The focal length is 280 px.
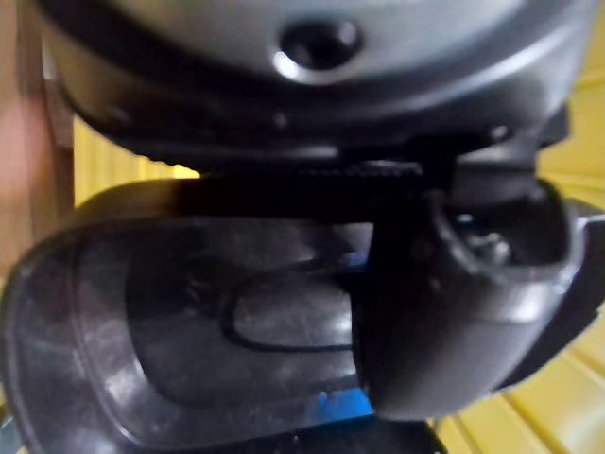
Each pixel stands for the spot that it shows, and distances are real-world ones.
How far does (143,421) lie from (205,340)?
4.3 cm

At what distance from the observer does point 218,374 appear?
0.11 meters

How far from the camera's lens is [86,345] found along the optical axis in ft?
0.31

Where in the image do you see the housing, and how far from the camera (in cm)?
[188,331], 10.4 cm

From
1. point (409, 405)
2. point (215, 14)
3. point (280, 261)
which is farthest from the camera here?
point (280, 261)

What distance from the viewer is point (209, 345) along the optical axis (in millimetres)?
107

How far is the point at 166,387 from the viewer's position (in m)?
0.11

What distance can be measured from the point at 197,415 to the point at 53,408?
4.8cm

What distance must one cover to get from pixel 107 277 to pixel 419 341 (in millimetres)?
91

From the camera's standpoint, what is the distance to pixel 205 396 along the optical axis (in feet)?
0.38

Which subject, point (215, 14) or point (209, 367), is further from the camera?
point (209, 367)

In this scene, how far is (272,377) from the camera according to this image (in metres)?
0.12

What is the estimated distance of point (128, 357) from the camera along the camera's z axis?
10.4cm

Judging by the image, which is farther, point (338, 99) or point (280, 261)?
point (280, 261)

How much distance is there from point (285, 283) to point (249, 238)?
2.1 cm

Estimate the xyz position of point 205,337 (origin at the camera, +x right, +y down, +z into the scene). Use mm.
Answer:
(-41, 35, 106)

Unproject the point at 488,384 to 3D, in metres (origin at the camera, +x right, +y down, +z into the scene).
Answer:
(0.037, 0.030, 0.060)

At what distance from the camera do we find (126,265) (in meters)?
0.09
